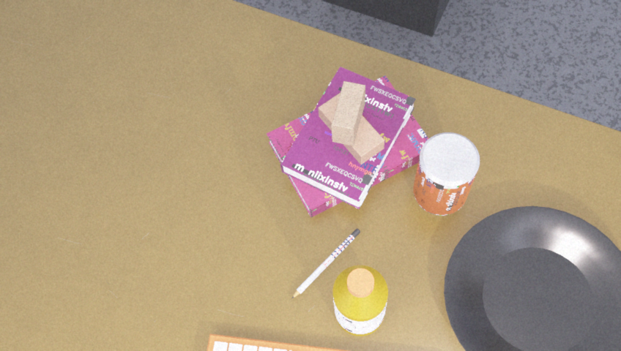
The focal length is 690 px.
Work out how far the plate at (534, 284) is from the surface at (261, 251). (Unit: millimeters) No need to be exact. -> About 360 millimeters
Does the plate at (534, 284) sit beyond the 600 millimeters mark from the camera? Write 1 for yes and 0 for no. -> 1
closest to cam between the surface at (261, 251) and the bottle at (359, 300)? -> The bottle at (359, 300)
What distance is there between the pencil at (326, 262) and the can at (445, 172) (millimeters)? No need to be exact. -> About 199 millimeters
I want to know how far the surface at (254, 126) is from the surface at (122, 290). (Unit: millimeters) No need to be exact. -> About 296 millimeters
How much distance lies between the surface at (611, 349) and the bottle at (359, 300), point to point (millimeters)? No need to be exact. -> About 327 millimeters
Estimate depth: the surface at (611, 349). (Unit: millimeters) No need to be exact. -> About 837 millimeters
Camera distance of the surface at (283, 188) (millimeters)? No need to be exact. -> About 967 millimeters
